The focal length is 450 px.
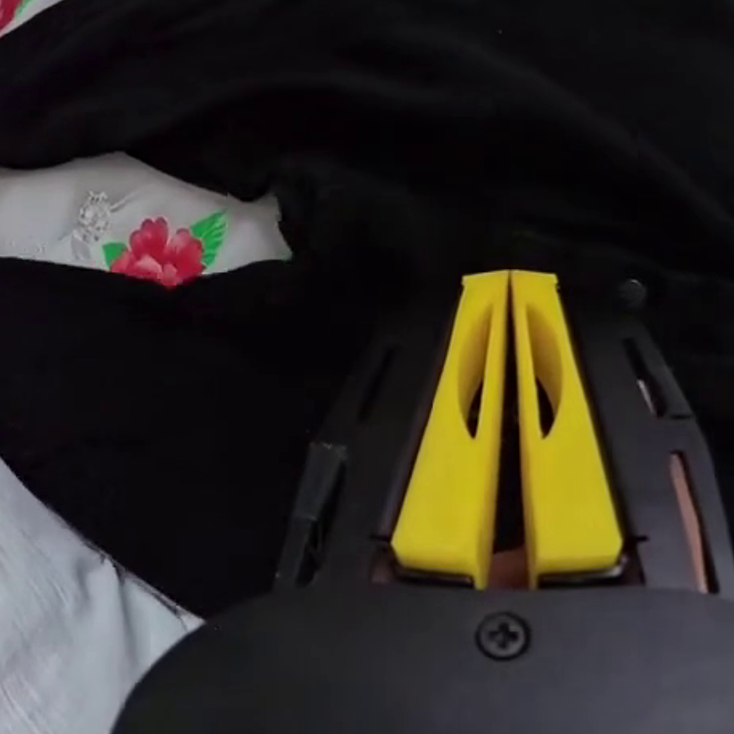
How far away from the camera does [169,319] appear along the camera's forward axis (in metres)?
0.23

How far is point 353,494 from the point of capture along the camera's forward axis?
0.07 metres

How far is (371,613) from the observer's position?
0.06 meters

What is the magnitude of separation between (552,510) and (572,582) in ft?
0.04

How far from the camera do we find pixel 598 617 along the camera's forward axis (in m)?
0.05

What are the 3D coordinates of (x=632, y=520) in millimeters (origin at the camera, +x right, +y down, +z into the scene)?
(38, 25, 58)

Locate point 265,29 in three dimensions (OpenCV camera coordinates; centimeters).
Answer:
(-6.4, -17.0, 19.4)

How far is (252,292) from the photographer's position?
212 millimetres

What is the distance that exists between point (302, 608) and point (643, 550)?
48mm

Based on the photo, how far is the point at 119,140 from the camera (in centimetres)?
22.7

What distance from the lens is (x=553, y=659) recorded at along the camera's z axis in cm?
4.5

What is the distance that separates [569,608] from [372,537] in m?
0.03

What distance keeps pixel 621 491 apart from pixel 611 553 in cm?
1.1

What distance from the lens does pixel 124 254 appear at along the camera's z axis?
24.4 cm

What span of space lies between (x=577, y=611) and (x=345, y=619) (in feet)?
0.09

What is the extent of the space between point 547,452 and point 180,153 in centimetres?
23.6

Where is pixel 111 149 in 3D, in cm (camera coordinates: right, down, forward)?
(-16.0, -11.8, 23.3)

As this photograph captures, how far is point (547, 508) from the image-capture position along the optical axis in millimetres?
64
